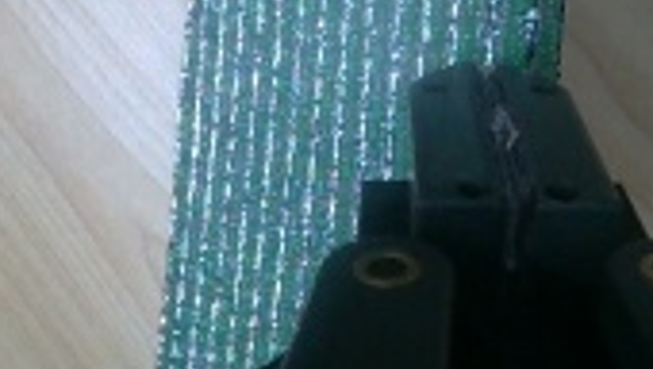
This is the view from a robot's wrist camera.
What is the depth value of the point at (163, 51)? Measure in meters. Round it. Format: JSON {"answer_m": 0.22}
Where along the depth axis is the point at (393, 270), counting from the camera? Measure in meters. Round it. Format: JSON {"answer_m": 0.08}
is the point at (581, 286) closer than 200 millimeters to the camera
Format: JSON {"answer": true}
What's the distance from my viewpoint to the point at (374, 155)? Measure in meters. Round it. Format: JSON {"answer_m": 0.14}
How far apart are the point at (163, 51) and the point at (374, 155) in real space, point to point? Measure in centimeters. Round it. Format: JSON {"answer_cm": 9}
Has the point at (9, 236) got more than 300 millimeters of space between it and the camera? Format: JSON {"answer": false}
